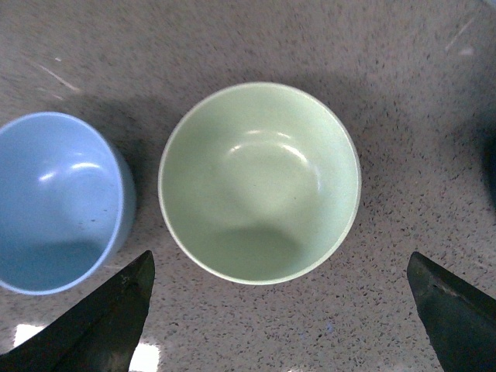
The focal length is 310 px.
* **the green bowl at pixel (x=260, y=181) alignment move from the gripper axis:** Right 0.002 m, down 0.051 m.
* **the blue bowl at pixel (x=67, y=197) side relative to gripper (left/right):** Left.
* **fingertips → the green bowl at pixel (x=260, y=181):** 0.155 m.
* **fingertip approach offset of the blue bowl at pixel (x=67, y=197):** 0.156 m.
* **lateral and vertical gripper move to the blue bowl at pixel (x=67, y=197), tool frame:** Left 0.169 m, down 0.073 m.
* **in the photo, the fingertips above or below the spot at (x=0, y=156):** Below.
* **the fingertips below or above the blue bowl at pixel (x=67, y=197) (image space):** Below.
